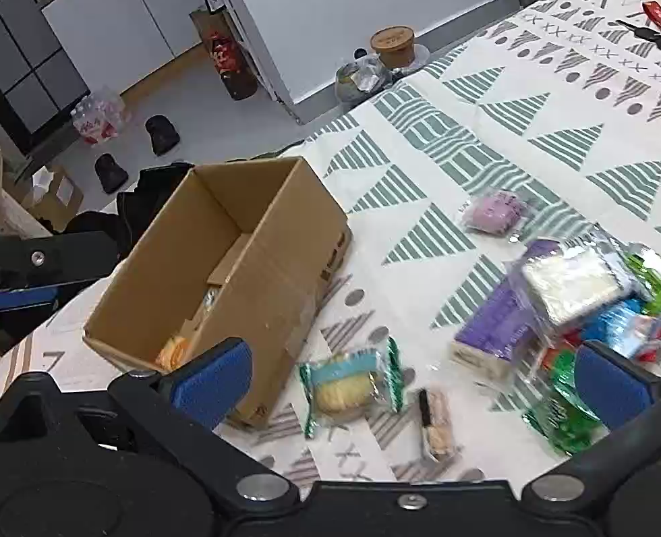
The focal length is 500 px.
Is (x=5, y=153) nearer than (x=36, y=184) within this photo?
No

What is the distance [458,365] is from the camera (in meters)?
0.333

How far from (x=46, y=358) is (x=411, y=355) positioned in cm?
47.4

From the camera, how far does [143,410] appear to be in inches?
3.15

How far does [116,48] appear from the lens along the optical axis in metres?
2.317

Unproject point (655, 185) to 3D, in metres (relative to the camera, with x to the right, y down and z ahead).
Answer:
(0.268, -0.066, 0.352)

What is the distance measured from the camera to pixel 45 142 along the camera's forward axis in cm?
282.0

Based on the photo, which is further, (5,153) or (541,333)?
(5,153)

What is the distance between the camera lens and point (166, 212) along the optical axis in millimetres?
476

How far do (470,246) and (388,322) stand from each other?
0.312ft

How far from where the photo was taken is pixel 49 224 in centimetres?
139.8

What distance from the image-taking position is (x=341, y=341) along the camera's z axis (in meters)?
0.404

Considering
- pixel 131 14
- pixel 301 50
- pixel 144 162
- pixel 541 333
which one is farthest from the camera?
pixel 131 14

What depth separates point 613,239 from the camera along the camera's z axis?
13.35 inches

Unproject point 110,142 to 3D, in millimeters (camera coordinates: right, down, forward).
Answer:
(-1093, -583, 2248)

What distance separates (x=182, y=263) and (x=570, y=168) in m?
0.382

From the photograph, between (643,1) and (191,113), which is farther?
(191,113)

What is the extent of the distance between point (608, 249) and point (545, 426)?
12.3cm

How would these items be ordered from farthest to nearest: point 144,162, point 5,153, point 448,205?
point 5,153, point 144,162, point 448,205

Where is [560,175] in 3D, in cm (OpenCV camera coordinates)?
(20.3, -8.1, 40.7)

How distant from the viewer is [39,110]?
9.105ft

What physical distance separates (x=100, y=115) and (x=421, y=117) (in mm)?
2135

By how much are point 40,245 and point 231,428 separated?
0.261m
